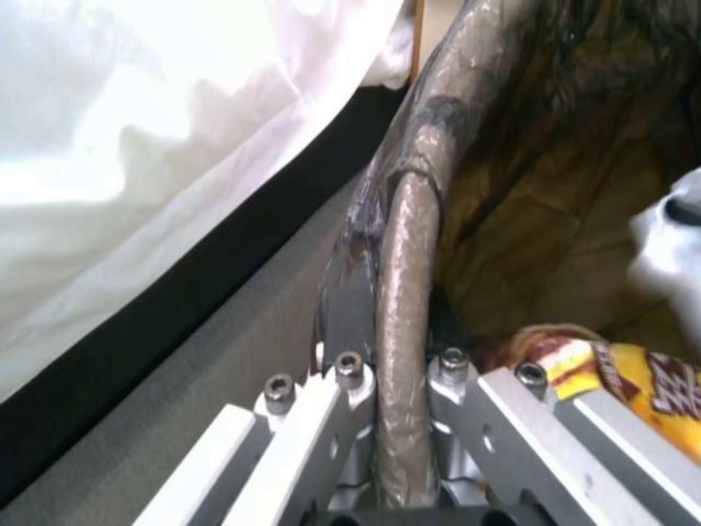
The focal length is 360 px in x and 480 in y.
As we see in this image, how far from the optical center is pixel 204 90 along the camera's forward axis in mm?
259

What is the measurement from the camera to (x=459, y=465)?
0.326ft

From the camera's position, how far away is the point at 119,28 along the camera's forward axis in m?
0.213

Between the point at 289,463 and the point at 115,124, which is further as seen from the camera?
the point at 115,124

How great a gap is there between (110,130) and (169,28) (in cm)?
6.3

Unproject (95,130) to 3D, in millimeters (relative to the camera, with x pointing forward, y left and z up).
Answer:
(222, 161, 64)

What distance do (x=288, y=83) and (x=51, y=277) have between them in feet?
0.677

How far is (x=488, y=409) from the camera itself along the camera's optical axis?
8.3cm

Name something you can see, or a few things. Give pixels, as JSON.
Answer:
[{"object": "packet", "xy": [650, 398]}]

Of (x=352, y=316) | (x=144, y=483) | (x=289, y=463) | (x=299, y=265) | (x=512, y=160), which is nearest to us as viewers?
(x=289, y=463)

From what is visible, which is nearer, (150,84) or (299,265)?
(150,84)

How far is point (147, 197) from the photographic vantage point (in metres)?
0.257

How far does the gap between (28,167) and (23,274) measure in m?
0.050

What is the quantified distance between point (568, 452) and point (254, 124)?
0.287 meters

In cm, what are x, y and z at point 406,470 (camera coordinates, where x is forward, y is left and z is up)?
(9.1, -1.5, -3.9)

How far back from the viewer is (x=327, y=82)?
338mm

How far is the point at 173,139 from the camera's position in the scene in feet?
0.837

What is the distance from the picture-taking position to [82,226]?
0.231 metres
